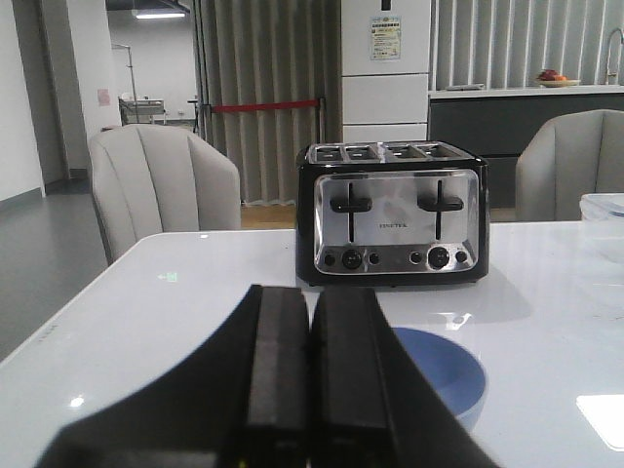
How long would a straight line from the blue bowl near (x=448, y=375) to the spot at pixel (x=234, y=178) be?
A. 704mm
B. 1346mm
B
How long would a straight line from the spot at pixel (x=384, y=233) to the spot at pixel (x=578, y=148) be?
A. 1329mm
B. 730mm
A
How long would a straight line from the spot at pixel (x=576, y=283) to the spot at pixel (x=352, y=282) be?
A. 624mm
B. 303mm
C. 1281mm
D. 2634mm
B
